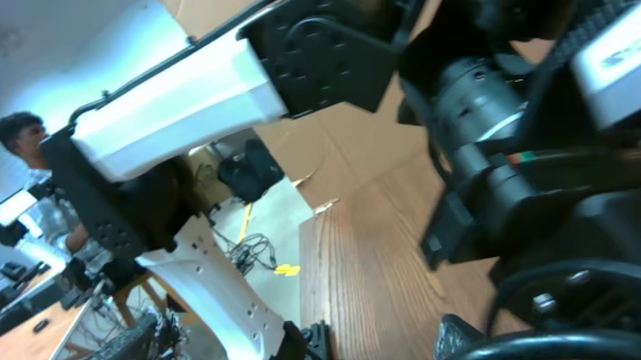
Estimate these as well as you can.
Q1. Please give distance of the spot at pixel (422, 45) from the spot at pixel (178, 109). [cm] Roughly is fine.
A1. 16 cm

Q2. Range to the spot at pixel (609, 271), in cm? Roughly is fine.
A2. 11 cm

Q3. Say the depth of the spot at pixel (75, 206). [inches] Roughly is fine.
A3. 13 in

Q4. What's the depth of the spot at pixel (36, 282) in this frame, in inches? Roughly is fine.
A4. 92 in

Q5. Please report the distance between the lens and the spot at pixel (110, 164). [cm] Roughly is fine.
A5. 30 cm

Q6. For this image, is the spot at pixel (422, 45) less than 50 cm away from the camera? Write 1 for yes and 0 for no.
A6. 1

